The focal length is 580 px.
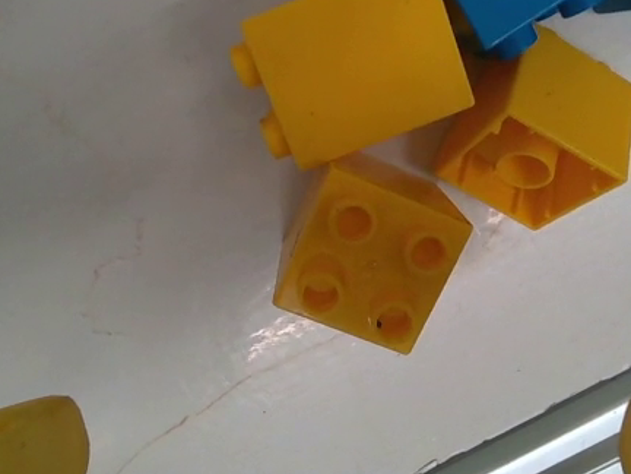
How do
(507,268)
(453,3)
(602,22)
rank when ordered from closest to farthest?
(453,3), (602,22), (507,268)

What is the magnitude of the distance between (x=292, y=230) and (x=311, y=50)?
4.6 cm

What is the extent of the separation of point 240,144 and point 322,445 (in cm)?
9.3

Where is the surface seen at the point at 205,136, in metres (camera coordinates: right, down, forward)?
(-0.028, -0.025, 0.146)

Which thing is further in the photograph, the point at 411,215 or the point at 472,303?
the point at 472,303

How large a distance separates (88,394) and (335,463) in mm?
76

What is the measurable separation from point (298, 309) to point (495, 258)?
6.6 centimetres

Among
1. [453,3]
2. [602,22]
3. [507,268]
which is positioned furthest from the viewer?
[507,268]

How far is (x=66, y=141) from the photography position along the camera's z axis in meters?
0.146

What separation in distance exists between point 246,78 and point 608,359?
0.132 meters

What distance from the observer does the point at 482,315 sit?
0.162 metres

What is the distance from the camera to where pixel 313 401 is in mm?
171

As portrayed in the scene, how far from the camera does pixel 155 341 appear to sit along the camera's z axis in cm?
16.4

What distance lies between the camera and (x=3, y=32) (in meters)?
0.138

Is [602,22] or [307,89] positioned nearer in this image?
[307,89]

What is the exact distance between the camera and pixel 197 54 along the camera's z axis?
0.140 metres

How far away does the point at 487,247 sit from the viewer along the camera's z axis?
0.156 meters

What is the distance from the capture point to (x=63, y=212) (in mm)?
152

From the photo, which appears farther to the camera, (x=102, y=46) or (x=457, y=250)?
(x=102, y=46)

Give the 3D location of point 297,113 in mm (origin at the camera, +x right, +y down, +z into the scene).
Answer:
(-4, -25, 113)

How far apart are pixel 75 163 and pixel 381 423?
4.45 inches

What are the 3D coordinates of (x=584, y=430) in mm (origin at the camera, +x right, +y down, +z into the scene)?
(84, 60, 176)

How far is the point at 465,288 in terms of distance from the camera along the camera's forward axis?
0.159 meters
